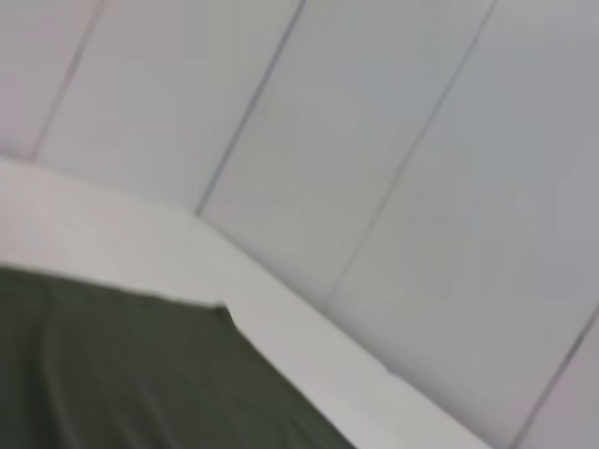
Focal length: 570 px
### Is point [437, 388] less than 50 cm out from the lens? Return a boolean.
false

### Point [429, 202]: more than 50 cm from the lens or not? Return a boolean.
true

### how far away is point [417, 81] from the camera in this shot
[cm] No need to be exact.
about 107 cm

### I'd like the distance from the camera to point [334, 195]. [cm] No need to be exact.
about 112 cm

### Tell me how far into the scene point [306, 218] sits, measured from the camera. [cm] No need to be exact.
about 115 cm

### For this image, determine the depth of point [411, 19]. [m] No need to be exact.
about 1.09 m

